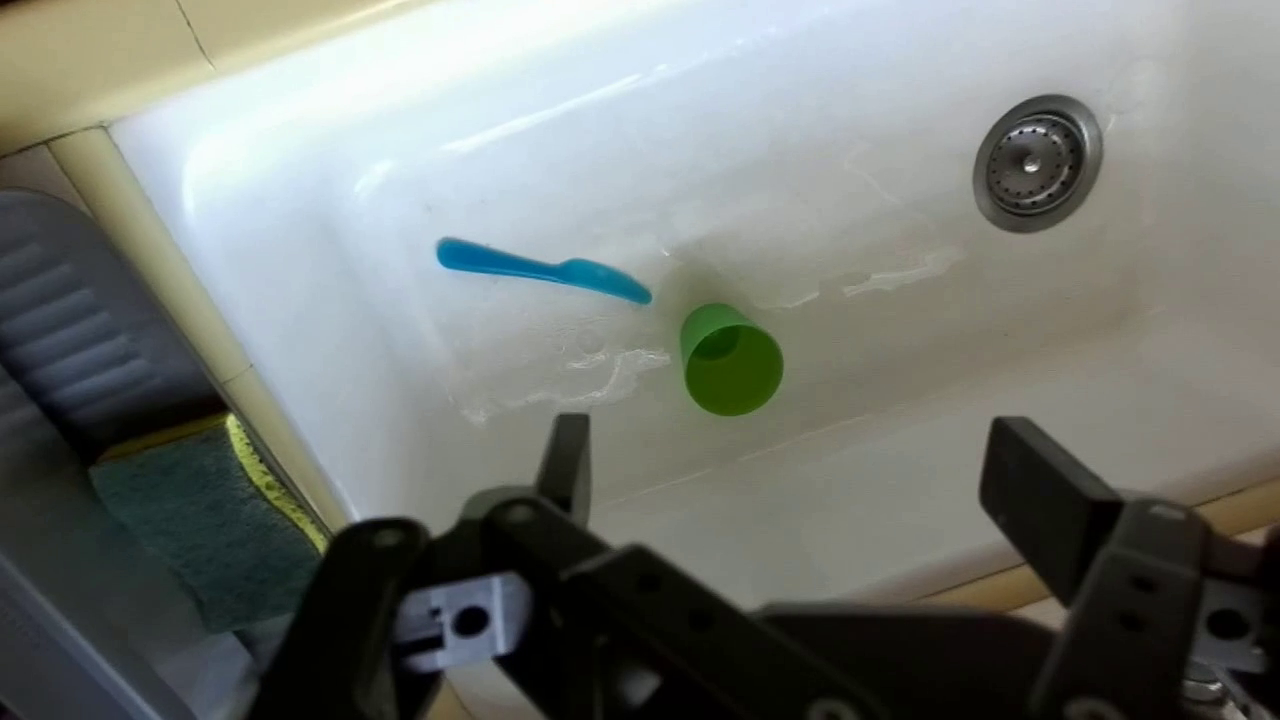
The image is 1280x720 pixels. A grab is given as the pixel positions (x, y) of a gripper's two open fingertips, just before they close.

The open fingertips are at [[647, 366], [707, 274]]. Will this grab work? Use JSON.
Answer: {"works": false, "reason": "misses"}

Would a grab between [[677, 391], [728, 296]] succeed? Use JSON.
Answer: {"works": true}

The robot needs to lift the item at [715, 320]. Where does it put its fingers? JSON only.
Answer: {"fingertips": [[677, 388], [777, 329]]}

